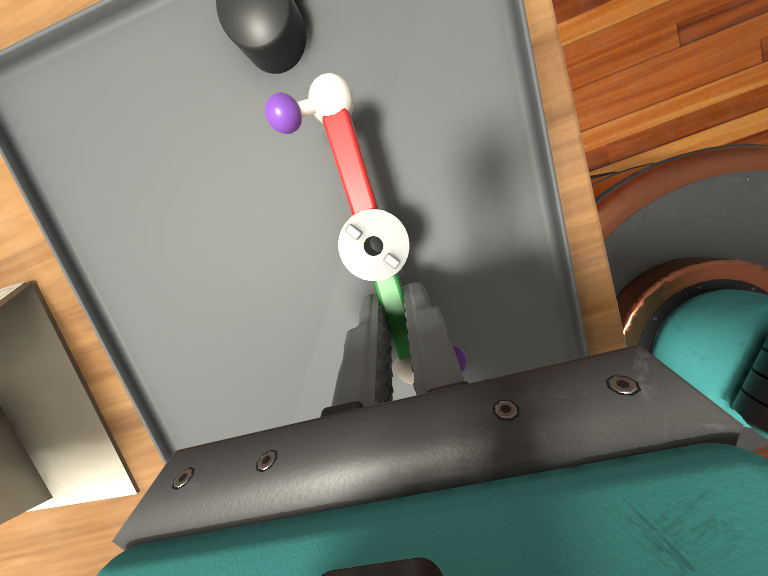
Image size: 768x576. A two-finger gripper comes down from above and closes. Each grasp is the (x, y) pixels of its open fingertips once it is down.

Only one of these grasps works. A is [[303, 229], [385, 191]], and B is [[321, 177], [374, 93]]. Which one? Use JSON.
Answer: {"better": "B", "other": "blocked"}

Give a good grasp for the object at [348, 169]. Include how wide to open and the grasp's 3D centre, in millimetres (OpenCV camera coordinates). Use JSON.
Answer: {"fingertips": [[320, 179], [386, 133]], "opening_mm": 40, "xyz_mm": [-16, -65, 143]}

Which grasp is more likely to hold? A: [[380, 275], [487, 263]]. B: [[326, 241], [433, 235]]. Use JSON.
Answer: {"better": "B", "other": "finger_hits_object"}

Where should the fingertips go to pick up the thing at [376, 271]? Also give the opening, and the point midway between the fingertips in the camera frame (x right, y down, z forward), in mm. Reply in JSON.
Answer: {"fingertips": [[323, 230], [435, 255]], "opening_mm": 62, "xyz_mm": [-2, -24, 154]}

